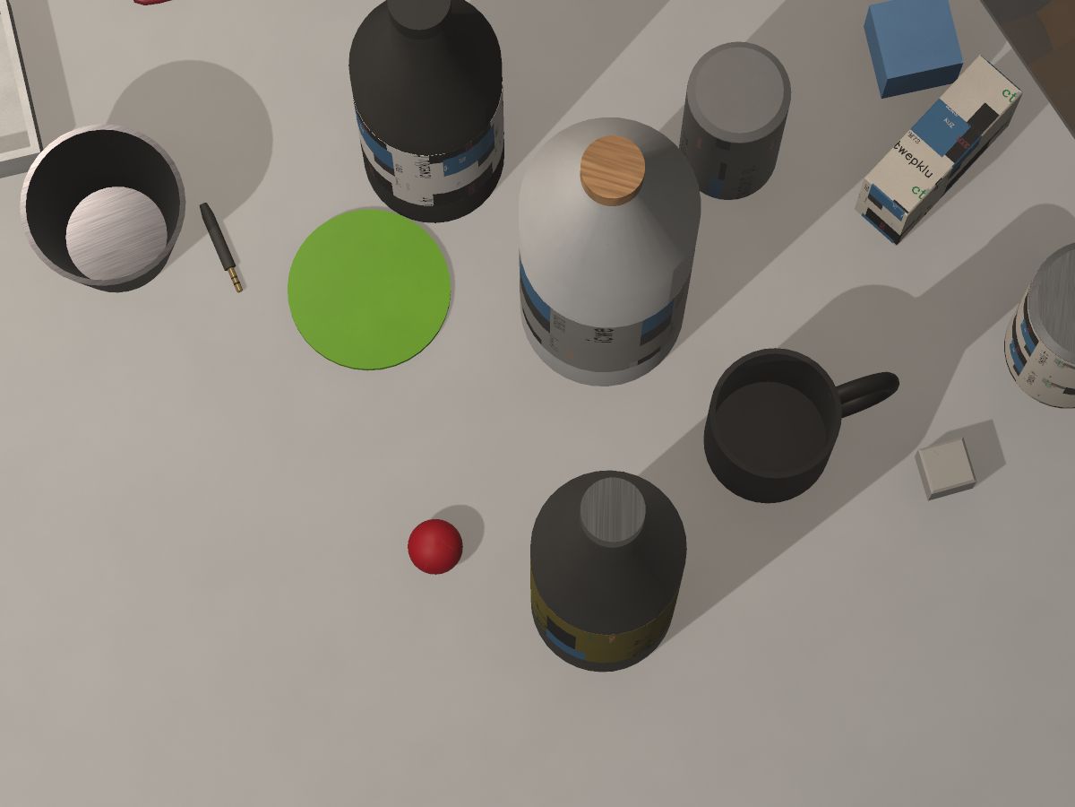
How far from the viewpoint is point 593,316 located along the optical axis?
2.084 m

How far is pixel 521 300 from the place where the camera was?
220.8 cm

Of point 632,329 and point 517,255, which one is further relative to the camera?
point 517,255

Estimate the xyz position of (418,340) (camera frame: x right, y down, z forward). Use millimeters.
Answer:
(-63, -34, 2261)

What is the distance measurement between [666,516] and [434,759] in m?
0.254

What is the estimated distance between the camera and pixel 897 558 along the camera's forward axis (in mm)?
2244

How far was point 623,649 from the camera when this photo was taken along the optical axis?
2.149 m

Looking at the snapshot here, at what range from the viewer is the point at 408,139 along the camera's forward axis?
6.895 feet

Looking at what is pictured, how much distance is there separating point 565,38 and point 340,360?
216 millimetres

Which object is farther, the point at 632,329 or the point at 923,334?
the point at 923,334

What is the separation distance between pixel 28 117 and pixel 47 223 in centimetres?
6.0

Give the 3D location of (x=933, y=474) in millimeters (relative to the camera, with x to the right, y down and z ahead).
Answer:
(208, 37, 2227)

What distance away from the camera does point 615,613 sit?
2.041 meters

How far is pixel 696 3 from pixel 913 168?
0.561 ft

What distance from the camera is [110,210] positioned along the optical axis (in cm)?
227.4

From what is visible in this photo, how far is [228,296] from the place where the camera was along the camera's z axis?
227.0cm

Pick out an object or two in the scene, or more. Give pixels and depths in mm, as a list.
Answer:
- coaster (369, 290): 2266 mm
- mug (780, 421): 2253 mm
